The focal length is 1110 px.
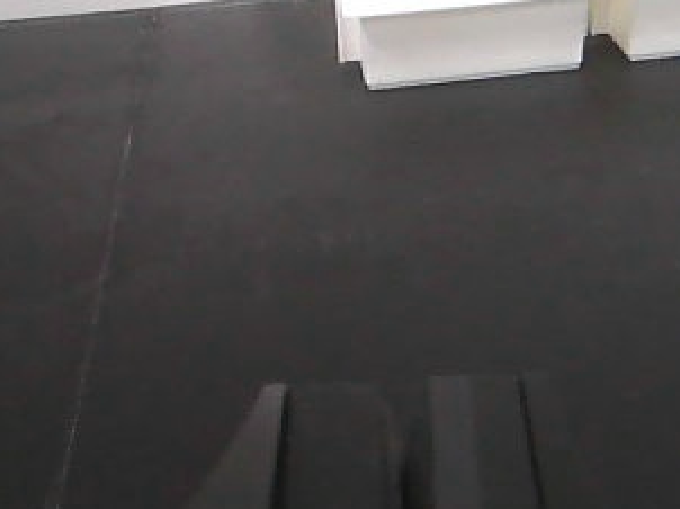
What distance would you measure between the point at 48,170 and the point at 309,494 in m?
0.52

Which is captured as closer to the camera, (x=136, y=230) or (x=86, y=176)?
(x=136, y=230)

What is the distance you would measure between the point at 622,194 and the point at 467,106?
0.13 meters

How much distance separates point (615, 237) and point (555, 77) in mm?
184

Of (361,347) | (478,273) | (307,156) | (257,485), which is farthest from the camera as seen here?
(307,156)

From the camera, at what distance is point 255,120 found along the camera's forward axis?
622 mm

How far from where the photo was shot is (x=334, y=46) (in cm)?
71.3

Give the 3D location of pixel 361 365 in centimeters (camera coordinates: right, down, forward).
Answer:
(0.8, 4.2, 41.7)

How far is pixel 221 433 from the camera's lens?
39.4 cm

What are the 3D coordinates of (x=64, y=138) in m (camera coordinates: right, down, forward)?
(-0.153, -0.065, 0.622)

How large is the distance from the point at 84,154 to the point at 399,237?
0.20 meters

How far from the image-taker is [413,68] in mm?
637

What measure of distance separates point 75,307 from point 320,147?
6.70 inches

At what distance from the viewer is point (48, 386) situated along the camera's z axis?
0.43 meters

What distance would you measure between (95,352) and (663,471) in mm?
220

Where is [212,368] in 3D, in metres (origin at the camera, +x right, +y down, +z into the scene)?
(-0.048, 0.043, 0.427)

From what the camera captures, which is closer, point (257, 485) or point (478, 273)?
point (257, 485)

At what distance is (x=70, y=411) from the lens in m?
0.41

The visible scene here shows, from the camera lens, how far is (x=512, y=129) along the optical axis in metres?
0.58

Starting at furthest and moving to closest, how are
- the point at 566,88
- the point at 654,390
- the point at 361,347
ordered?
the point at 566,88, the point at 361,347, the point at 654,390

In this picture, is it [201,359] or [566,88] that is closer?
[201,359]

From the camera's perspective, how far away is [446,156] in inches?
22.08

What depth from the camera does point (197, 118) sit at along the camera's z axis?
632mm
